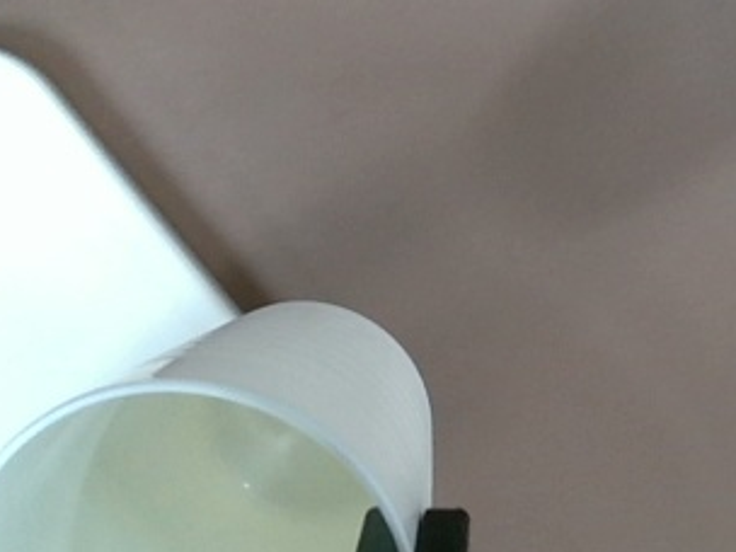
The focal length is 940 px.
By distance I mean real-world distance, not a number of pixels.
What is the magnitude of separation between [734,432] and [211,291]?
7.74 inches

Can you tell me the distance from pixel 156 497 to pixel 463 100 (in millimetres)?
163

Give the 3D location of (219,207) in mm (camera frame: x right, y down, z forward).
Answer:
(-51, -25, 336)

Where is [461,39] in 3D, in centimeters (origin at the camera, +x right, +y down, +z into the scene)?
(3.1, -7.7, 30.1)

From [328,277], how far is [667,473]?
0.480 feet

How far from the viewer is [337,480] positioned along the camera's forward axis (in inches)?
9.34

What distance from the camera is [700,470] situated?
1.129 ft

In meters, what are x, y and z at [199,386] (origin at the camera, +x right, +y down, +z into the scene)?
(-0.026, 0.017, 0.154)

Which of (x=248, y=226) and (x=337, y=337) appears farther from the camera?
(x=248, y=226)

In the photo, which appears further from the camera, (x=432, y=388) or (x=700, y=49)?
(x=432, y=388)

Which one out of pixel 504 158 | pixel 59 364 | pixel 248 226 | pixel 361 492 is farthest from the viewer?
pixel 59 364

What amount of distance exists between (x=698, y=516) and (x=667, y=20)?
18.8 centimetres

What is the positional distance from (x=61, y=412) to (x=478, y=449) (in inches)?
8.70

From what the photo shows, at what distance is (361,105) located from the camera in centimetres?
31.4

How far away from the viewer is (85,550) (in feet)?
0.612

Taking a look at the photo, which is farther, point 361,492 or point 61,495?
point 361,492

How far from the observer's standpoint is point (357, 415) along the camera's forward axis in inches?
6.36

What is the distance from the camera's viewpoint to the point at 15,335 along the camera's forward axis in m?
0.362

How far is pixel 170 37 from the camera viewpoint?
0.316 metres

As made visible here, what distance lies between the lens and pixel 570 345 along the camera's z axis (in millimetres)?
334

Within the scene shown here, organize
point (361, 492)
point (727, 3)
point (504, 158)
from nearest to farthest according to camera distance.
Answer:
point (361, 492)
point (727, 3)
point (504, 158)

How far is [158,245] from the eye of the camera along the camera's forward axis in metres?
0.340

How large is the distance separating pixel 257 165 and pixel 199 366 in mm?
173
